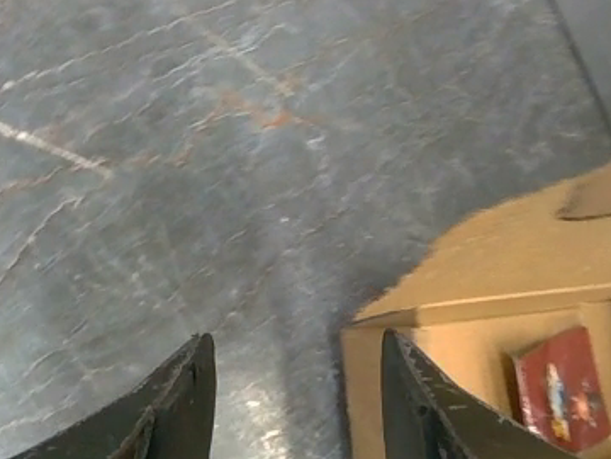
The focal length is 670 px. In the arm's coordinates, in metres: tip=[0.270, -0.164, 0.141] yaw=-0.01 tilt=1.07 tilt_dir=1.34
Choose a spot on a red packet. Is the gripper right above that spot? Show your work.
Red packet: at (560, 402)
Where the gripper would land: (179, 364)
Error right in the image: about 0.185 m
Error up in the image: about -0.018 m
Image right, in the arm's axes = (cos(yaw), sin(yaw)) = (cos(-0.01), sin(-0.01)) = (1.000, -0.010)
Image up, in the arm's axes = (-sin(yaw), cos(yaw)) = (0.010, 1.000)
Move = error right * image right + error up * image up = 0.185 * (1.000, -0.010) + (-0.018) * (0.010, 1.000) = (0.185, -0.020) m
New position = tip + move = (0.270, -0.164) + (0.185, -0.020) = (0.455, -0.184) m
Length of the move = sqrt(0.185^2 + (-0.020)^2) = 0.186 m
Lined up (within 0.02 m)? 0.186 >= 0.02, so no
